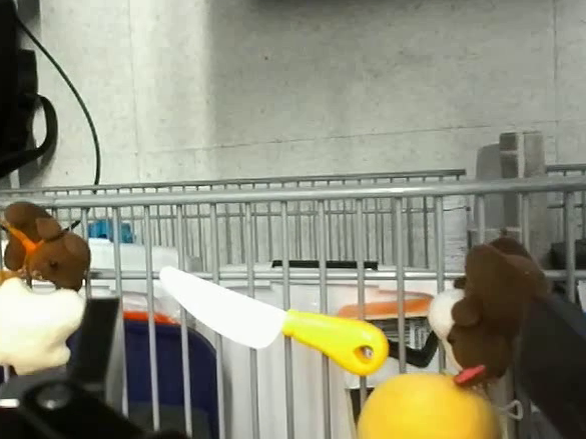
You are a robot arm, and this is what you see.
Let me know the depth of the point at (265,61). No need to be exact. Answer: Around 113 centimetres
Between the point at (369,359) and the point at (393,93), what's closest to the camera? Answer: The point at (369,359)
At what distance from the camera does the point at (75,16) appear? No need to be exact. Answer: Around 117 centimetres
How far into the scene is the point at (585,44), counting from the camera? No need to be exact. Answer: Around 106 centimetres
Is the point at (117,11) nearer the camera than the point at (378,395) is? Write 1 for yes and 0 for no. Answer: 0
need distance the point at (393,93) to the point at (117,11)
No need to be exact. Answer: Around 45 centimetres
